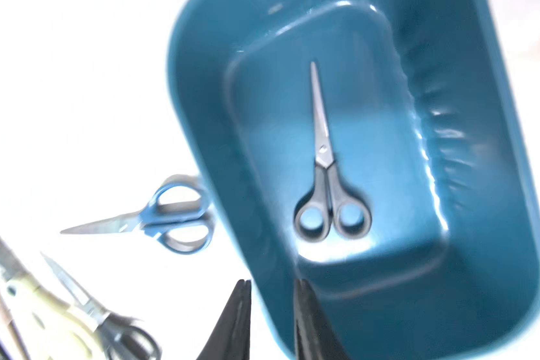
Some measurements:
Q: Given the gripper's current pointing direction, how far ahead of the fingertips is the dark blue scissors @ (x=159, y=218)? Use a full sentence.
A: Counting only the direction the gripper points, the dark blue scissors @ (x=159, y=218) is ahead of the jaw tips by 101 mm.
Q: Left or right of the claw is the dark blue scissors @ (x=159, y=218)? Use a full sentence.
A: Relative to the gripper, the dark blue scissors @ (x=159, y=218) is on the left.
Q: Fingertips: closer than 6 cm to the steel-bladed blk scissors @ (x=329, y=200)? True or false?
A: False.
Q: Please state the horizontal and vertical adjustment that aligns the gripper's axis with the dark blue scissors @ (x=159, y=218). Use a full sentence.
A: Aligning the claw with the dark blue scissors @ (x=159, y=218) in the tool frame takes 104 mm to the left and 45 mm down.
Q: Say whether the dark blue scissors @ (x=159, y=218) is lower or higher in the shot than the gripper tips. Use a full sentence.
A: In the shot, the dark blue scissors @ (x=159, y=218) appears higher than the gripper tips.
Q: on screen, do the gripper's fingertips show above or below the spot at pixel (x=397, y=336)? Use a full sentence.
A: In the image, the gripper's fingertips are above the spot at pixel (x=397, y=336).
